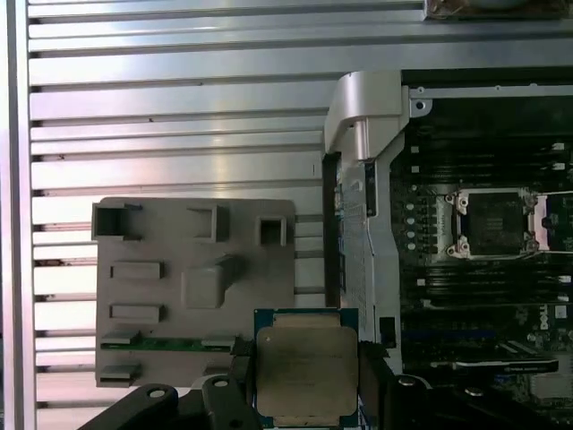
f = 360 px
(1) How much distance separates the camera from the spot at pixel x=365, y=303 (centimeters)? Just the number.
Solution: 25.0
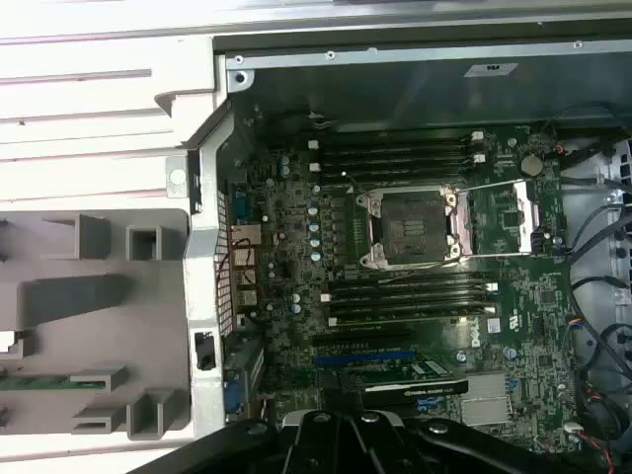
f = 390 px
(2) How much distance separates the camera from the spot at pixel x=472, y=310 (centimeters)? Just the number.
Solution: 35.3
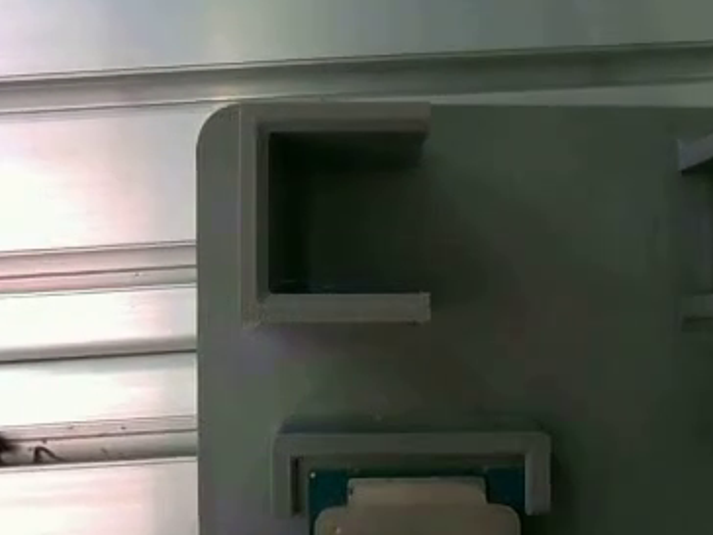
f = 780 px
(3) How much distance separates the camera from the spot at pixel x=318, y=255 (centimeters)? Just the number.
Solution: 17.3
